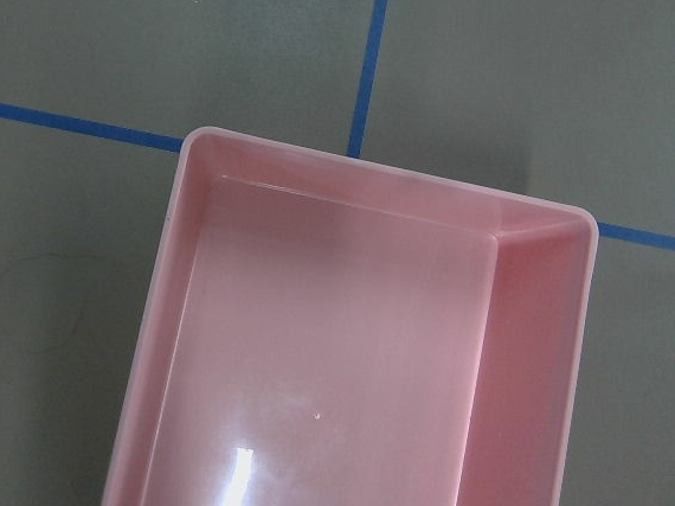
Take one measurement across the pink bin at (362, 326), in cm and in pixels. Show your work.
Actual span ≈ 24.6 cm
Edges: (144, 314), (571, 408)
Apparent span = √((571 − 144)² + (408 − 314)²) = 437 px
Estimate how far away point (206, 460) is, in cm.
38.5
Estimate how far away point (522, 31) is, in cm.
43.5
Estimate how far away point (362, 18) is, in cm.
42.3
